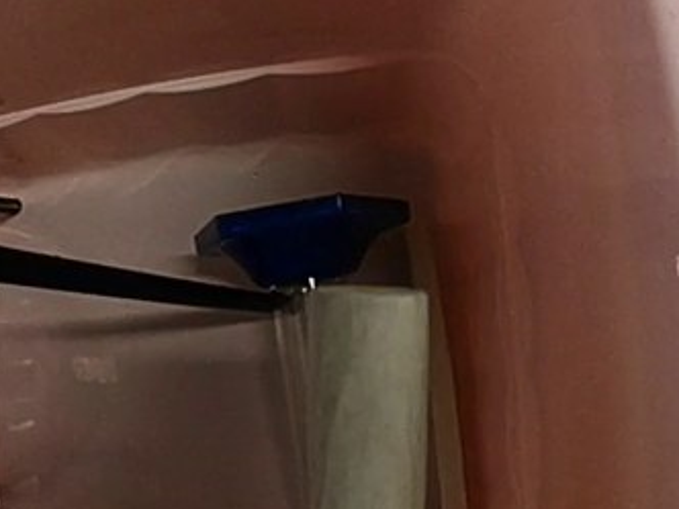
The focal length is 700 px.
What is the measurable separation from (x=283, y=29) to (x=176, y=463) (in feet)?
0.43

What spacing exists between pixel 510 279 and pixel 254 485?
4.01 inches

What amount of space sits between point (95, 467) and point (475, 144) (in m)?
0.15

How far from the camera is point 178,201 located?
0.718 ft

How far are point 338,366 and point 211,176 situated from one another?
5.87 inches

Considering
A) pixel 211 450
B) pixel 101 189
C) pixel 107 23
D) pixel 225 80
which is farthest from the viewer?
pixel 101 189

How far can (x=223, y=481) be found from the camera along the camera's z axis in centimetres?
20.2

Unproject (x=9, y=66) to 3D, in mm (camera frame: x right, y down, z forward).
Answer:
(-84, -49, 160)

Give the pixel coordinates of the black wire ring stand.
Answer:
(121, 283)

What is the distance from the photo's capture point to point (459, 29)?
15.1cm

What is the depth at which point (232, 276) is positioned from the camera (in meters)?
0.21

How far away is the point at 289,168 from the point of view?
21.5 cm

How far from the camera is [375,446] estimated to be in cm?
8.0

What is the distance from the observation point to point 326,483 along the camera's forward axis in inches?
3.20

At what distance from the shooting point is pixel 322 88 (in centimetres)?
18.5

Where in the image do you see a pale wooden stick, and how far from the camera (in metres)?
(367, 489), 0.079 metres

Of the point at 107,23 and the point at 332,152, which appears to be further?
the point at 332,152

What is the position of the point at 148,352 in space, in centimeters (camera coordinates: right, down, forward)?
(-6.0, 3.0, 21.2)

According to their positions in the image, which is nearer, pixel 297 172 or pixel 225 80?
pixel 225 80
